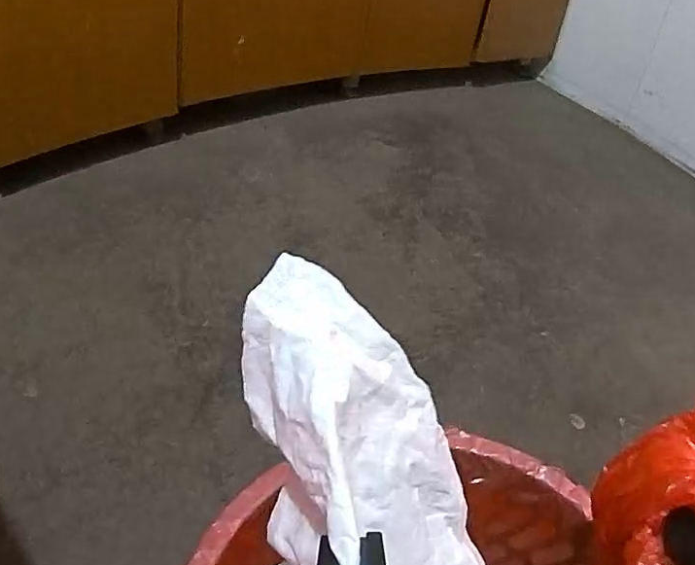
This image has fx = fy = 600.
Q1. Taking 50 inches as the threshold, is the surface at (171, 470) beyond it from the camera? (yes/no)
A1. No.

Q2. Give the depth of the surface at (576, 275) relative to the camera. [inches]
A2. 38.6

Q3. What distance is there between the surface at (171, 470) and the surface at (1, 98), in inches?
A3. 27.9

Q4. The surface at (455, 120) — depth, in inches?
A4. 54.5

